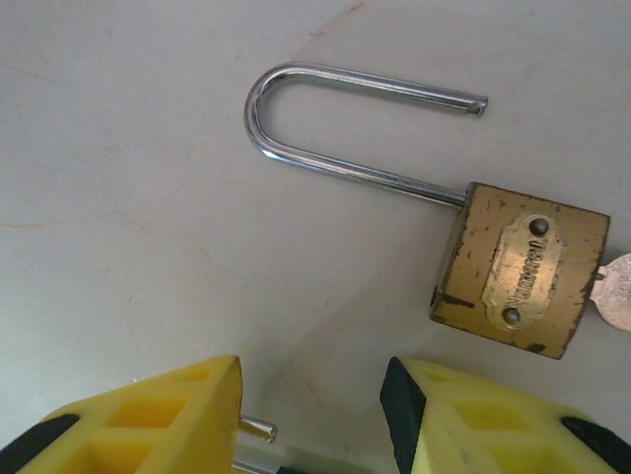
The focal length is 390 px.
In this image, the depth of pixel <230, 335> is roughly 102 millimetres.
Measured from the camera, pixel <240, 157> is 98 millimetres away.
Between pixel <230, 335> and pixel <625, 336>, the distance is 90 millimetres.
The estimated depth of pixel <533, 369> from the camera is 85 millimetres.
